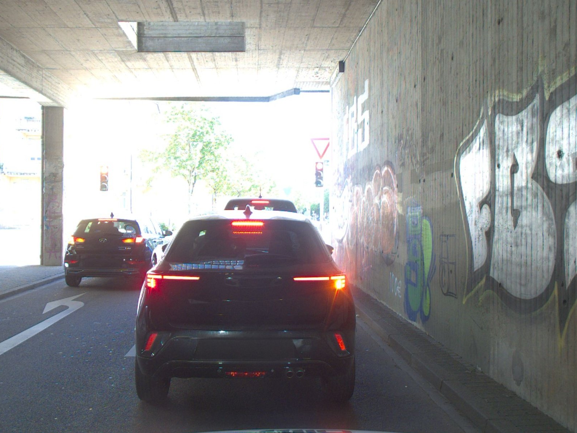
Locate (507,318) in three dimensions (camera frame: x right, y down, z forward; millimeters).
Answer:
(1909, 845, 5121)

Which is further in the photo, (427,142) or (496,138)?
(427,142)

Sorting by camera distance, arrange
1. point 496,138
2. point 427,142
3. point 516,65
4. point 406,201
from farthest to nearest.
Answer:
point 406,201, point 427,142, point 496,138, point 516,65

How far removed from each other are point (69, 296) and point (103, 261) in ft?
3.02

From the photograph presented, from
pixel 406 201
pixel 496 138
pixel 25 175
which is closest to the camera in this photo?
pixel 496 138

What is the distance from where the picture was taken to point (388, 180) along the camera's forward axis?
9.45 meters

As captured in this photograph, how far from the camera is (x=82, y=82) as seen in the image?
15.0 m

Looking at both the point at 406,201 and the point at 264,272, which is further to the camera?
the point at 406,201

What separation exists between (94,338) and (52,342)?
479 mm

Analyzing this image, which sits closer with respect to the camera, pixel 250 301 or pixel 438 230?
pixel 250 301

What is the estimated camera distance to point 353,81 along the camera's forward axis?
12648 mm

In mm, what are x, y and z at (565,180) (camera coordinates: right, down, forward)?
(1959, -243, 4170)

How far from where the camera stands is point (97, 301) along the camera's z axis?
9.88m

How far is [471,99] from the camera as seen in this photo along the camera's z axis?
593 cm

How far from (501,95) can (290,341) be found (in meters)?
2.86

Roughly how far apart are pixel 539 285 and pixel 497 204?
98cm

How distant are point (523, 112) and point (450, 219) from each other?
1.90 meters

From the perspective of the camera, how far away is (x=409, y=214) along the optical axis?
8.22 metres

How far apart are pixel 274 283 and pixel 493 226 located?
7.70 feet

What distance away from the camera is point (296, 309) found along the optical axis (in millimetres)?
4248

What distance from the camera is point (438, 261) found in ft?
22.8

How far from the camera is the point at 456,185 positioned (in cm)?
638

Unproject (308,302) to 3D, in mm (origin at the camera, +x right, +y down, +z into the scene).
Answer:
(148, 615, 4384)
